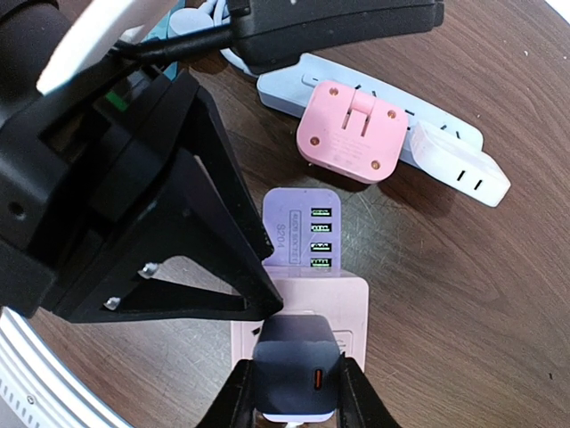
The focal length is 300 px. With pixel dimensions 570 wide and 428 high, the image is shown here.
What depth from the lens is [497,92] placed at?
0.229 meters

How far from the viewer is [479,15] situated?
0.239 meters

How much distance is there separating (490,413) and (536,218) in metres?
0.189

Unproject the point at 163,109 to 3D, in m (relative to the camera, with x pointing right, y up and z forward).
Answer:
(-0.031, 0.026, 0.068)

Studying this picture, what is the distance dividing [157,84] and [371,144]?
0.136 meters

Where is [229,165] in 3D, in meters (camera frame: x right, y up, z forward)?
(-0.022, 0.017, 0.111)

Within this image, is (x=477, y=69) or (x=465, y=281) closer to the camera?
(x=465, y=281)

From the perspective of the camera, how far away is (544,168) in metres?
0.221

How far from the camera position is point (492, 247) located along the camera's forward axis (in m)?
0.214

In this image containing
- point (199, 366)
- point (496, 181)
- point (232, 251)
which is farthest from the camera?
point (199, 366)

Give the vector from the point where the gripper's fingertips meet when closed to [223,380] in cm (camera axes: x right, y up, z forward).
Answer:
(-5.2, -7.4, 11.1)

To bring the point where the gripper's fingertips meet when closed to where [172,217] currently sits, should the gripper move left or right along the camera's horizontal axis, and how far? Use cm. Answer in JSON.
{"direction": "left", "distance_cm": 2.5}

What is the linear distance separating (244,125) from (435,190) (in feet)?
0.516

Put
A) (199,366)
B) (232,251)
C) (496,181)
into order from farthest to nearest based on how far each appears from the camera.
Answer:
(199,366) > (496,181) > (232,251)

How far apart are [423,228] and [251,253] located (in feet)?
0.552

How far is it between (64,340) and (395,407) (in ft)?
0.963

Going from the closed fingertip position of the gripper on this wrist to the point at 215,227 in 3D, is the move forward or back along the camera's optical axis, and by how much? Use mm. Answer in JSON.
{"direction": "back", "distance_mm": 23}

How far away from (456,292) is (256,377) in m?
0.190

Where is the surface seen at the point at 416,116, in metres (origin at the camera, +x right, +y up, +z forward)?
(0.091, 0.068, 0.196)

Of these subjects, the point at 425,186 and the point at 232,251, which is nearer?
the point at 232,251

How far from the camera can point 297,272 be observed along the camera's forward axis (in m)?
0.147

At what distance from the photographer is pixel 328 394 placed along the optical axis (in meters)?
0.085

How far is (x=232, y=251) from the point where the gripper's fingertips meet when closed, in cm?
5.0

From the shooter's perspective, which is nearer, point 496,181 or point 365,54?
point 496,181

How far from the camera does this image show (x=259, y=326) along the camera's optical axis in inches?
4.71

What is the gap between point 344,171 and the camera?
181mm

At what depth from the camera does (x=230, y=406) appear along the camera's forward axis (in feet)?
0.211
